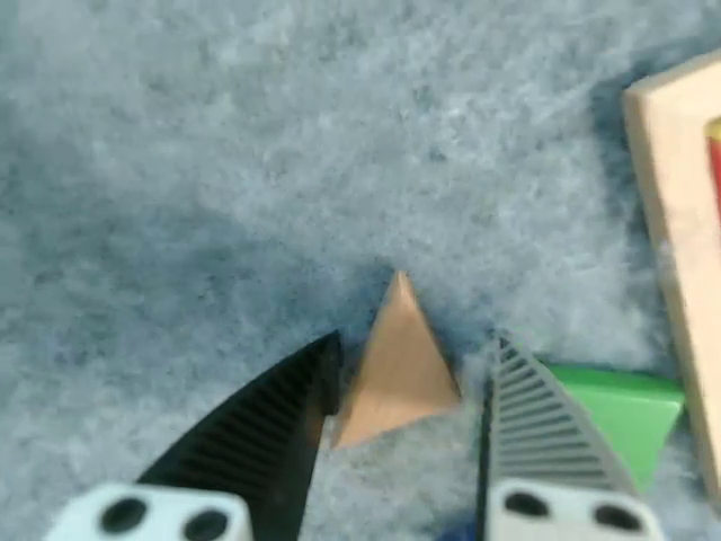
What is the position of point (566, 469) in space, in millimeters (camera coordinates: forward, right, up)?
(80, 32, -31)

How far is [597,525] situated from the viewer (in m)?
0.07

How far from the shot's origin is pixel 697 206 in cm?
9.4

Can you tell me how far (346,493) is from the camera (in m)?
0.14

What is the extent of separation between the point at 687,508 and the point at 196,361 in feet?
0.46

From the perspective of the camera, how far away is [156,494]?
0.246 ft

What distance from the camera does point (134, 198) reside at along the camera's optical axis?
106 mm

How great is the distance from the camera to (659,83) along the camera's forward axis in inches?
3.45

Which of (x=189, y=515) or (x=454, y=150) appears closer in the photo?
(x=189, y=515)

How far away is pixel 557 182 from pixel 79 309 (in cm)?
10.8

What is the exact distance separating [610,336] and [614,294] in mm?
11

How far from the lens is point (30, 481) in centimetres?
14.4

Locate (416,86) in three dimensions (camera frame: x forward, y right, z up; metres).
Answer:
(0.095, 0.010, 0.034)

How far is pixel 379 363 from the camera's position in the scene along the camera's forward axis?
0.366 ft

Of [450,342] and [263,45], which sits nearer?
[263,45]

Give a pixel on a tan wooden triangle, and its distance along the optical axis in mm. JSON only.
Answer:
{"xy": [393, 366], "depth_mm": 112}

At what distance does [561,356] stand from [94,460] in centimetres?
12.5
